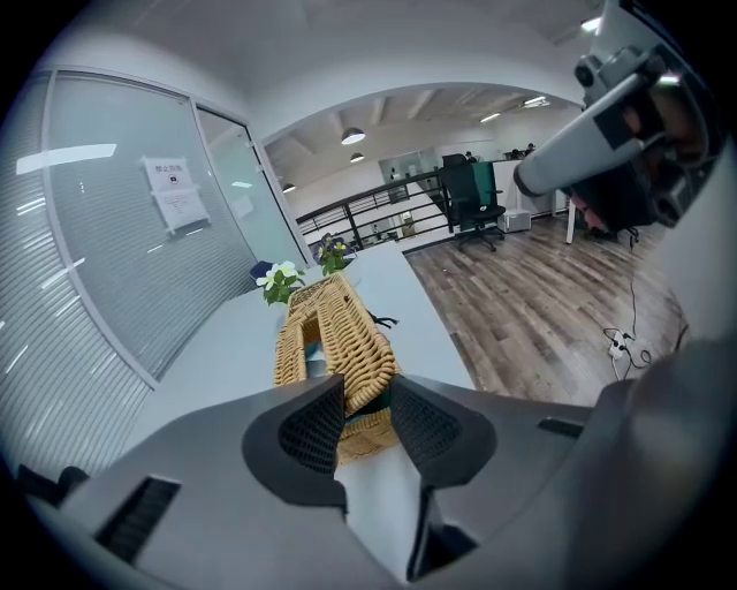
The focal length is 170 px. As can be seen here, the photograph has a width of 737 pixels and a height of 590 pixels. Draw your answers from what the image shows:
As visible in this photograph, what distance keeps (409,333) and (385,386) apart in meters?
0.198

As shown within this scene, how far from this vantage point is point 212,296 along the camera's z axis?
79.6 centimetres

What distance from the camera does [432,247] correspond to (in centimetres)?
250.6

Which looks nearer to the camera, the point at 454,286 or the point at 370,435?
the point at 370,435

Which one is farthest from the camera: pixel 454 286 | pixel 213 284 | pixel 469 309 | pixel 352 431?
pixel 454 286

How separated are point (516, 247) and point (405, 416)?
2594 millimetres

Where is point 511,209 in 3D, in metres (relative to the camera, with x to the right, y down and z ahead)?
(2.166, -1.250, 2.026)

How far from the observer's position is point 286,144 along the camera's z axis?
12.707 ft

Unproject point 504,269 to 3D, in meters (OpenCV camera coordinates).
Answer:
(1.433, -0.241, 1.536)

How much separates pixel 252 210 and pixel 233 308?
3.925 ft

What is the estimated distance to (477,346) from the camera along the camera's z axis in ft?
3.353

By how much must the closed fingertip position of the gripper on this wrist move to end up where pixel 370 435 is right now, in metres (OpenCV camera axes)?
(-0.006, 0.068, 0.013)

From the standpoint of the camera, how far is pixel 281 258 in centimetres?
173.7

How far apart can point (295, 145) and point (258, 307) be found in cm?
567.7

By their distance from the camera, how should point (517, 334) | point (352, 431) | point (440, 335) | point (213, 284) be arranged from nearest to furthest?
point (352, 431) < point (440, 335) < point (213, 284) < point (517, 334)

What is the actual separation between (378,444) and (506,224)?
292.5 centimetres

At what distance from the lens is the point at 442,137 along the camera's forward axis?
3.645 meters

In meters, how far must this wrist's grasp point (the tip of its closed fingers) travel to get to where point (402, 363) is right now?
0.148

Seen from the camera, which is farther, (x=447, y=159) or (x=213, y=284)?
(x=447, y=159)

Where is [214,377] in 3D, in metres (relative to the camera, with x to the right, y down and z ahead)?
(-0.390, 0.218, 0.331)

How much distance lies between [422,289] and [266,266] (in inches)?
46.53

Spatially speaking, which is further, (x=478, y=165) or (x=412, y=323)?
(x=478, y=165)

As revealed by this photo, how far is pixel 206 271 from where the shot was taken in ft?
2.589

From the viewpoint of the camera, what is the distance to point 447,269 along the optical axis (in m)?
1.884

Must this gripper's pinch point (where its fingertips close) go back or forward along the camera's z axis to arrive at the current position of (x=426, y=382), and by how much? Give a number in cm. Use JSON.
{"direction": "back", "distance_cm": 3.0}

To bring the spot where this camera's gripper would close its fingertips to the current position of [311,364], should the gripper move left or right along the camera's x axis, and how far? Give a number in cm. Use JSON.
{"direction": "left", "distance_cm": 7.9}

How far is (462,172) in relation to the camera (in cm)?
168.9
